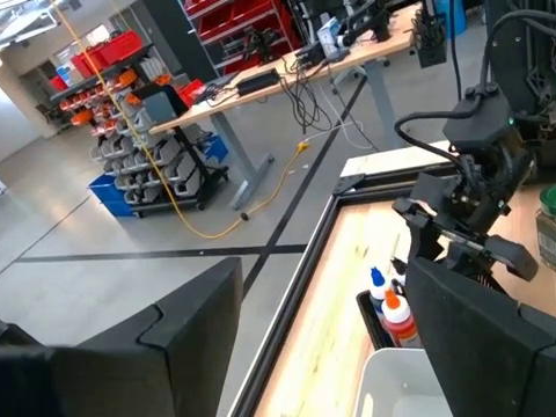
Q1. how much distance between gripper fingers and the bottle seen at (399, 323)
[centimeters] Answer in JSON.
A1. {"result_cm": 31.0}

